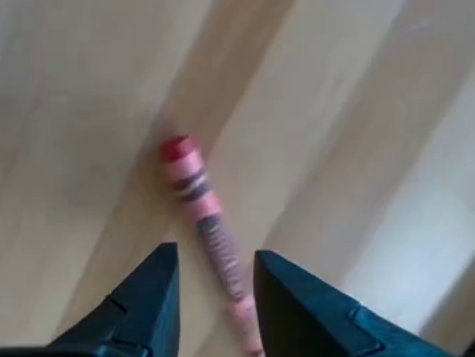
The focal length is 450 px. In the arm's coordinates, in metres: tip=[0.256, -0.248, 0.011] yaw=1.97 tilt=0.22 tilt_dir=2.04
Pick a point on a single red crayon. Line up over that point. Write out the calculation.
Single red crayon: pixel (205, 236)
Where the gripper would land: (208, 234)
Error right in the picture: about 0.000 m
Error up in the picture: about -0.001 m
Picture right, in the arm's axes = (cos(yaw), sin(yaw)) = (cos(1.97), sin(1.97)) = (-0.389, 0.921)
Picture up, in the arm's axes = (-sin(yaw), cos(yaw)) = (-0.921, -0.389)
Move = error right * picture right + error up * picture up = 0.000 * (-0.389, 0.921) + (-0.001) * (-0.921, -0.389) = (0.001, 0.000) m
New position = tip + move = (0.256, -0.248) + (0.001, 0.000) = (0.257, -0.248) m
Length of the move = sqrt(0.001^2 + 0.000^2) = 0.001 m
Lined up already (within 0.02 m)? 0.001 < 0.02, so yes
